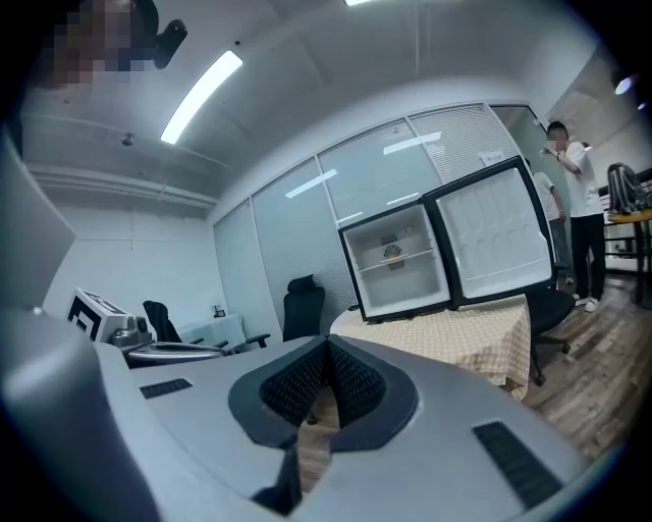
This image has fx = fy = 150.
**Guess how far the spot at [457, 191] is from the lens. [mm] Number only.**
432

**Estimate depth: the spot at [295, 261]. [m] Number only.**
1.740

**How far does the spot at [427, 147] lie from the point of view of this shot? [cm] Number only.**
114.7

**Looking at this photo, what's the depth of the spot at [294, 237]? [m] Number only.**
1.739

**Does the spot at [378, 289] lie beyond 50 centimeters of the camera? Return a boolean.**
True

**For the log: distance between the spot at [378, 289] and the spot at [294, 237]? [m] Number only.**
1.187

